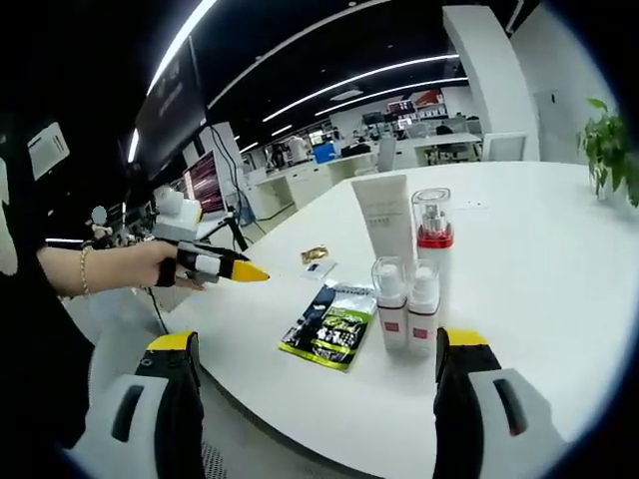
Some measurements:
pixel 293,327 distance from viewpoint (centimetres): 31
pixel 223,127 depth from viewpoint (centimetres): 430
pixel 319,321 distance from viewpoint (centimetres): 31
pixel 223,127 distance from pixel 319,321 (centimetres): 545
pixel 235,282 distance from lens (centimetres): 52
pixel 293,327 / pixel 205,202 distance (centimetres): 66
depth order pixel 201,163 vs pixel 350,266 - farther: pixel 201,163
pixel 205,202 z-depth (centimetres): 75
